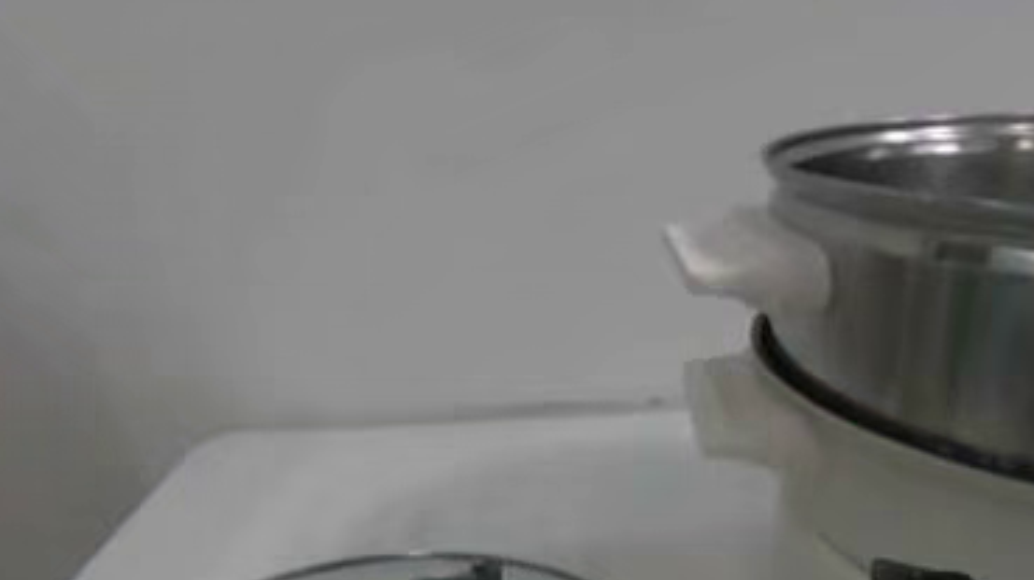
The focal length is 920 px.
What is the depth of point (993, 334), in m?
0.240
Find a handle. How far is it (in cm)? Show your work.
Position in the image: (749, 261)
Edges: (673, 260), (825, 260)
Size in pixels = 825 − 673 = 152 px
Real size ≈ 4.9 cm
Depth = focal length × real size ÷ size in pixels = 920 × 4.9 ÷ 152 = 29.7 cm
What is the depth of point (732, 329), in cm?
67.5
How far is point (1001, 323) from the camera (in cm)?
23.7
